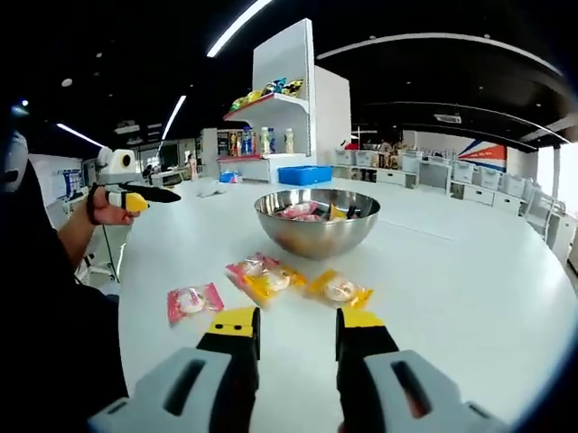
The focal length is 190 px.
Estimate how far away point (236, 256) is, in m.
0.31
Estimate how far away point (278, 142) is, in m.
1.32
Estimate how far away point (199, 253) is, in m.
0.32
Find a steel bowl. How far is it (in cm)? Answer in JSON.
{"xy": [316, 238], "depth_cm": 22.8}
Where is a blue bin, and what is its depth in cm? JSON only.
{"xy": [304, 174], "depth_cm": 95.5}
